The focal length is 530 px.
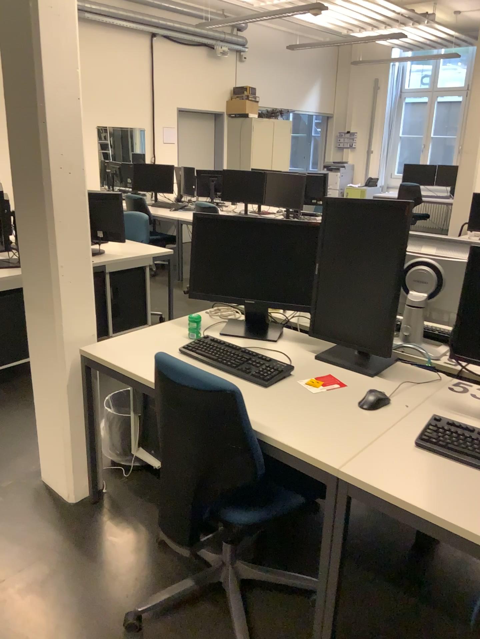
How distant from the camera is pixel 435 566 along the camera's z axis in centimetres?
206

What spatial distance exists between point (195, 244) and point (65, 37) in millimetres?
901

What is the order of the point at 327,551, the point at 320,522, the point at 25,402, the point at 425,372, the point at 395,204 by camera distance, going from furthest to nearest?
the point at 25,402
the point at 425,372
the point at 395,204
the point at 320,522
the point at 327,551

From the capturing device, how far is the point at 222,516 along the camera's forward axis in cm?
165

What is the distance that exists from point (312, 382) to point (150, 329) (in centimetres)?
81

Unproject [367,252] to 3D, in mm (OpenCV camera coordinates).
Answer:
(468, -220, 1938)

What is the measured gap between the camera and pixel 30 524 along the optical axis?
2188mm

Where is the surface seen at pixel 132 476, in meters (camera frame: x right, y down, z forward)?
(-0.50, 0.77, 2.48)

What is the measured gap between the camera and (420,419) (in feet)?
5.40

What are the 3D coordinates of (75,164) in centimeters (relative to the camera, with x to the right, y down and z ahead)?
(-61, -55, 198)

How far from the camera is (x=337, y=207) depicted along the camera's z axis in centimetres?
203

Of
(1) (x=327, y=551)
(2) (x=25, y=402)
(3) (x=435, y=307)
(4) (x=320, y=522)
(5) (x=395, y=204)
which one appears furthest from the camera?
(2) (x=25, y=402)

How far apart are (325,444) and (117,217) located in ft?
10.1

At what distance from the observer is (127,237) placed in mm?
4312

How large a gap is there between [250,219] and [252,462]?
1090mm

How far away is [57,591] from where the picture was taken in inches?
73.6

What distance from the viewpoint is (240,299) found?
2.28m

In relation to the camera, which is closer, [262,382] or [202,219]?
[262,382]

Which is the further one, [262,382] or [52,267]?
[52,267]

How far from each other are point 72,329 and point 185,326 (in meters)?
0.48

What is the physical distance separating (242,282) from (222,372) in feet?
1.66

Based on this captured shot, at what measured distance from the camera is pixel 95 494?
2.37 meters

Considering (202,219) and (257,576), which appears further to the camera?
(202,219)
